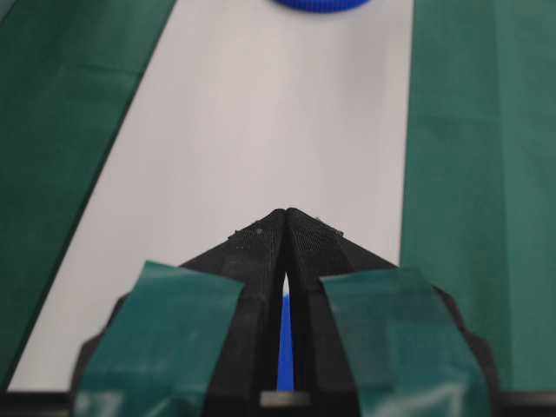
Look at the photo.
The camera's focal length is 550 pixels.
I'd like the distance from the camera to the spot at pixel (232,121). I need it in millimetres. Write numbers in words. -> four hundred thirteen millimetres
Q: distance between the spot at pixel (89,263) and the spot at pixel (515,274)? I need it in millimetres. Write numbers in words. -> two hundred sixty-five millimetres
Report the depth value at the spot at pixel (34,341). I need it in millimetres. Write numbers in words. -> three hundred eighteen millimetres
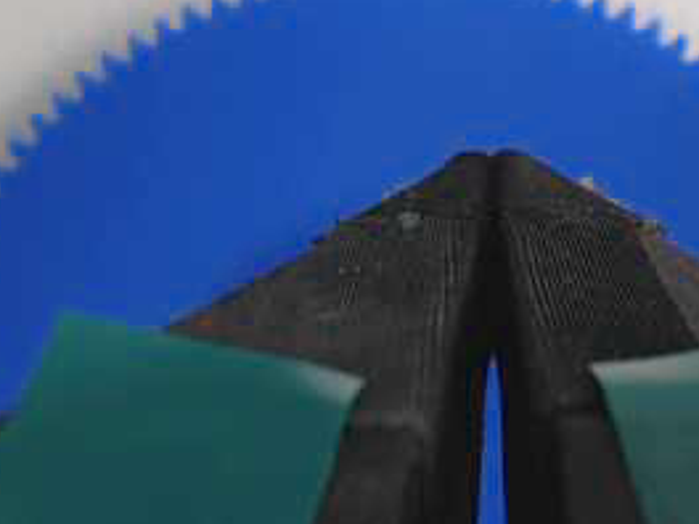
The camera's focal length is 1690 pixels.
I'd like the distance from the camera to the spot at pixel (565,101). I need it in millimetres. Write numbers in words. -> two hundred sixty millimetres
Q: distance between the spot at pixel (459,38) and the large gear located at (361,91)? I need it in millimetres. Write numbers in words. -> eighteen millimetres
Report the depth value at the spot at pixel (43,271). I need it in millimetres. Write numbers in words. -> two hundred fifty-one millimetres
